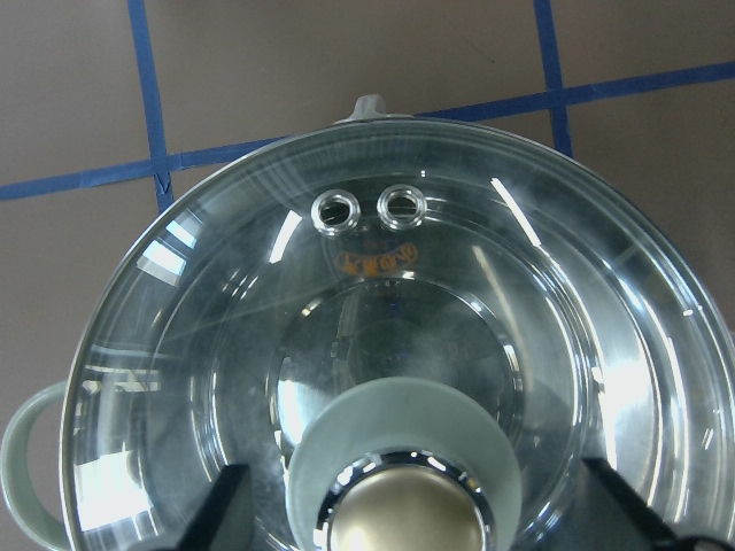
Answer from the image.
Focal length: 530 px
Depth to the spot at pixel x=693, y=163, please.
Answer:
12.4 in
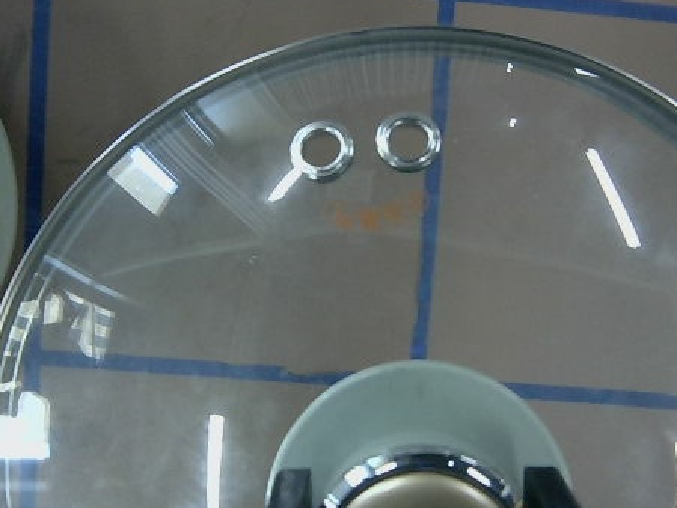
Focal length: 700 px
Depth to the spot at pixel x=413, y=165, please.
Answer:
9.6 in
